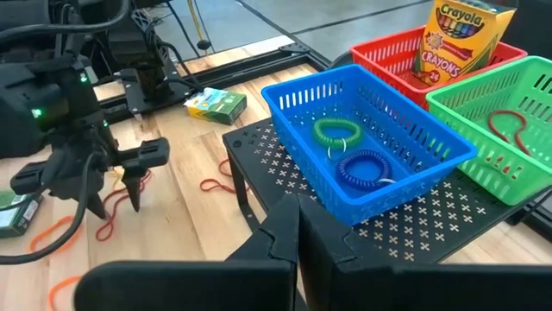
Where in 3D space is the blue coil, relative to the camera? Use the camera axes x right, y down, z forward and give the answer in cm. (8.7, -0.2, 26.6)
